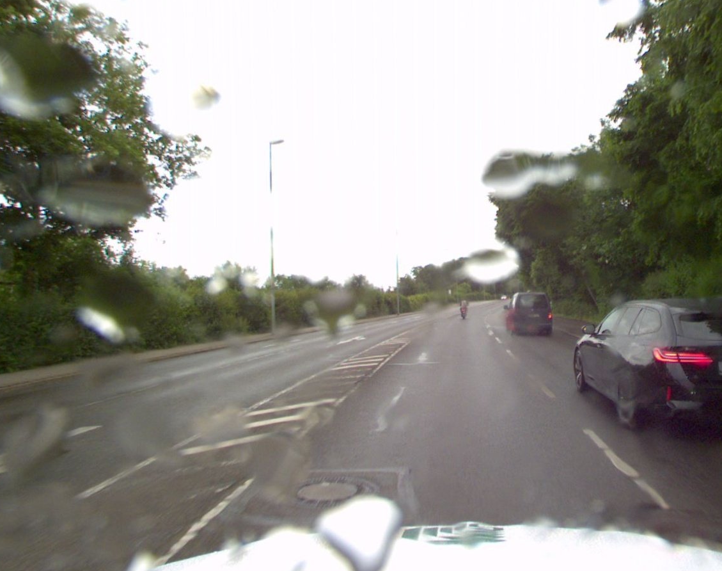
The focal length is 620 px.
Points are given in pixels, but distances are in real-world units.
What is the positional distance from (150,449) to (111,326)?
16.0m

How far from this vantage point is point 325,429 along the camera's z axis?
7511mm

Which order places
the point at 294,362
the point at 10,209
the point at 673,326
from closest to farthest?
the point at 673,326, the point at 294,362, the point at 10,209

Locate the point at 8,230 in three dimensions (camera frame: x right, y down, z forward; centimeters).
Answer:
(-975, -153, 1912)

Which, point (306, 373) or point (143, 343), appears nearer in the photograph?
point (306, 373)

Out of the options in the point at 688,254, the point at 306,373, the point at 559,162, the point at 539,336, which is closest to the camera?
the point at 306,373

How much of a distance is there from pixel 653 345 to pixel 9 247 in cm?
1881

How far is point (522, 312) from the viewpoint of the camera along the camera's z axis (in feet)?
81.4

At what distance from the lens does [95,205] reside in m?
18.7

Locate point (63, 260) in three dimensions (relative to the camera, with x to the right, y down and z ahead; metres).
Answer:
(-10.86, -0.91, 25.02)

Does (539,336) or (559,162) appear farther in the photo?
(559,162)

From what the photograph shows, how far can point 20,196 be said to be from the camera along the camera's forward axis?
61.7 feet

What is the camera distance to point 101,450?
6.97 metres

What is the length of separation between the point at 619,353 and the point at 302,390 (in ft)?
20.4

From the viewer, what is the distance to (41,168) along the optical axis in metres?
16.4

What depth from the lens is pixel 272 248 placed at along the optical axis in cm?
3363

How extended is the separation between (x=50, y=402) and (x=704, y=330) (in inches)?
431

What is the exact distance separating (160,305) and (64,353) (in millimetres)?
6186

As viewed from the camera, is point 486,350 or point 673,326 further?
point 486,350

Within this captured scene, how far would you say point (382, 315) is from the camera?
67120mm

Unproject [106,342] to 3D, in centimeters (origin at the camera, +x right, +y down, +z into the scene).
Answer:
(-812, 185, 2166)

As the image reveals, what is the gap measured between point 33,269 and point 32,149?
5.25 metres

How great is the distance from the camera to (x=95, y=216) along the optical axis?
18.6m
